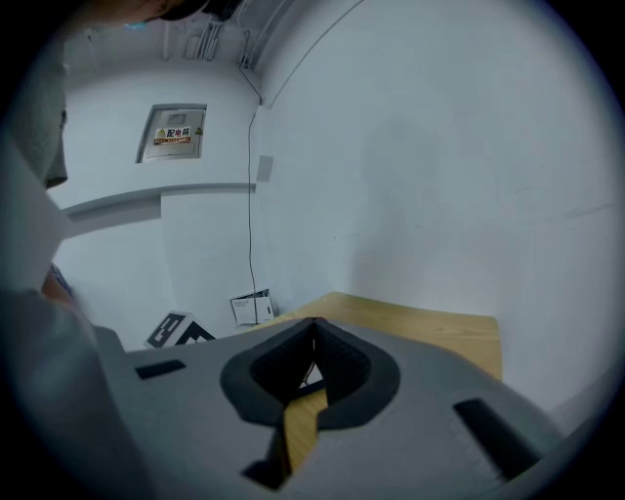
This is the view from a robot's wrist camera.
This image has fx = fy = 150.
Is point [391, 225] in excess of 80 centimeters from the lens? -> No
Let me know whether point [373, 125] is farther from the camera than 60 centimeters. -> No
In this picture, how far from the camera is point [177, 241]? -> 72.2 centimeters
nearer the camera? point [263, 195] or point [194, 229] -> Point [194, 229]
So how far is point [194, 229] from point [177, 241]? -> 13.8 centimeters
Measure point [263, 195] to point [200, 250], straight line. -> 57.7 centimeters
How far away does point [229, 295] sit from the point where this was shot? -> 89.1 centimeters
